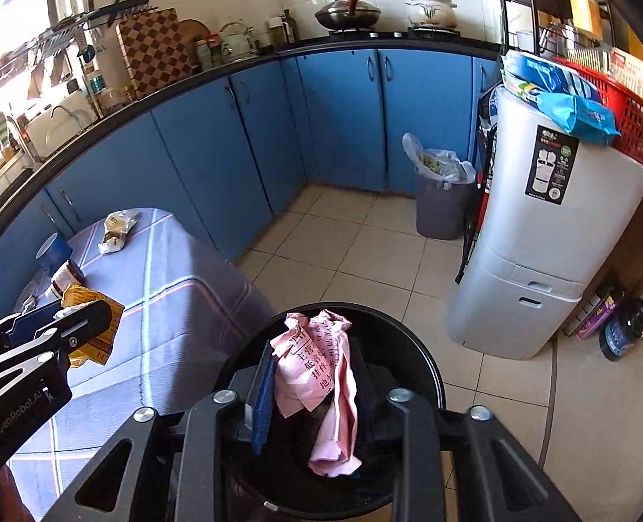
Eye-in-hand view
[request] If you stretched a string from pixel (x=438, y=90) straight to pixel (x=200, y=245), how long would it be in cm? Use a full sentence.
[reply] As the crow flies, pixel (x=438, y=90) to pixel (x=200, y=245) is 104.2 centimeters.
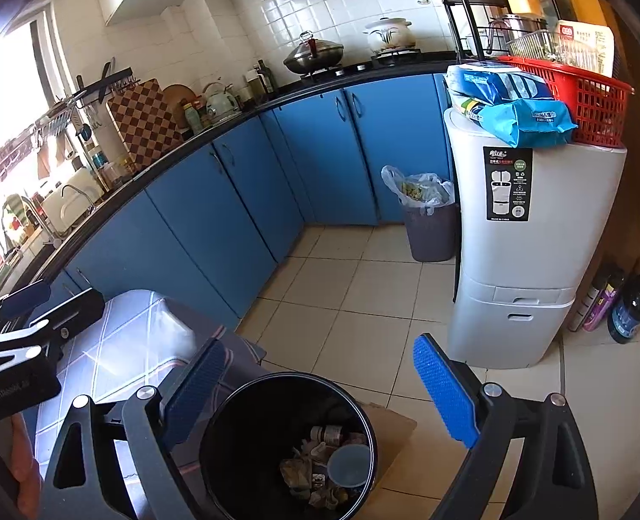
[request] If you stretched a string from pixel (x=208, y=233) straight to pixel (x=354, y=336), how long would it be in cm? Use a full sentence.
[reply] As the crow flies, pixel (x=208, y=233) to pixel (x=354, y=336) is 68.6 centimeters.
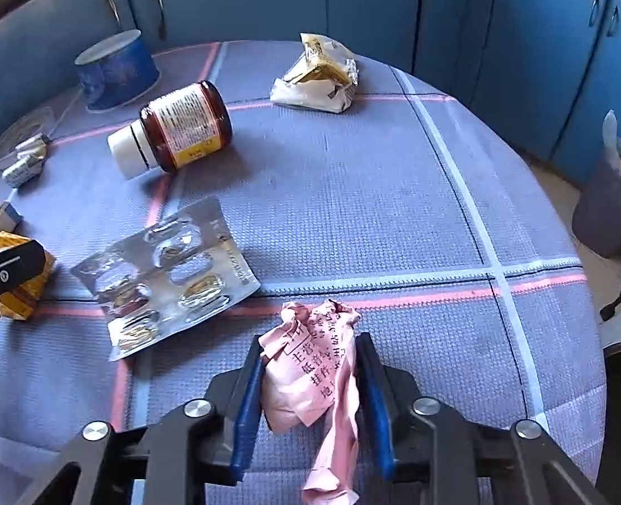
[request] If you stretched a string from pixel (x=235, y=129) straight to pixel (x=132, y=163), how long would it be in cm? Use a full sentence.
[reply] As the crow flies, pixel (x=235, y=129) to pixel (x=132, y=163) is 7.6 centimeters.
